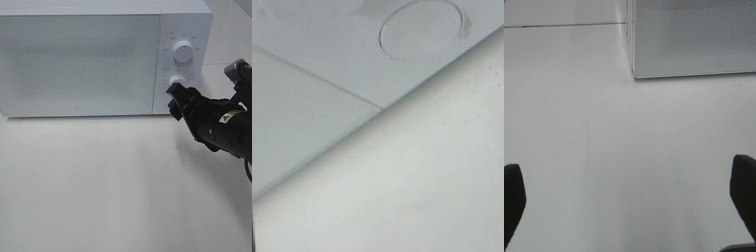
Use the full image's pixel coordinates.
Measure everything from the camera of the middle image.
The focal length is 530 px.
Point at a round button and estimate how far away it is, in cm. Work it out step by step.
Pixel: (420, 30)
Endpoints: (380, 47), (460, 11)
Apparent size = √((460 - 380)² + (47 - 11)²) = 88 px
Actual size ≈ 3.6 cm
Depth = focal length · actual size / apparent size = 530 · 3.6 / 88 = 21.7 cm
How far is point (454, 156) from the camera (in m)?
0.239
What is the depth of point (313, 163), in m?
0.299
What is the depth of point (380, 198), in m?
0.257
